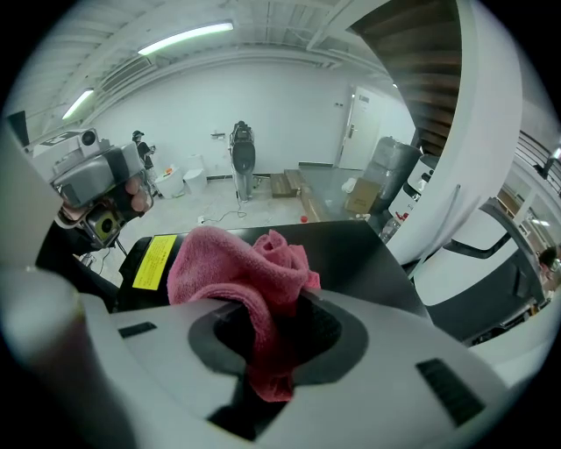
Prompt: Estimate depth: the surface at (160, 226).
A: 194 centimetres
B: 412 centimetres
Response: A

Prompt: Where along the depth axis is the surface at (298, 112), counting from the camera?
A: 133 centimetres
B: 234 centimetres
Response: B

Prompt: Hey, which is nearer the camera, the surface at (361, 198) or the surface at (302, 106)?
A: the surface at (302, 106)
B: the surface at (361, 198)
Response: B

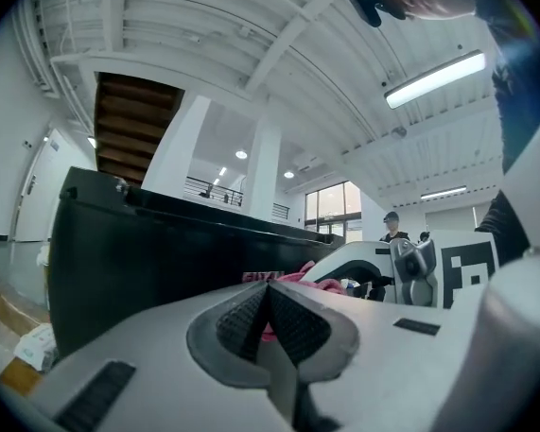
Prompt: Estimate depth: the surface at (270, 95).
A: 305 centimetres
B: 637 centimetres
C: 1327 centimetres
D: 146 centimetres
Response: D

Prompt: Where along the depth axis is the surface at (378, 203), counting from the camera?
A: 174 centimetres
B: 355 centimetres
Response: B

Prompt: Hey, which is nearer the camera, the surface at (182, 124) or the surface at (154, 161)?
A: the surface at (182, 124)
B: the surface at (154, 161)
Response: B

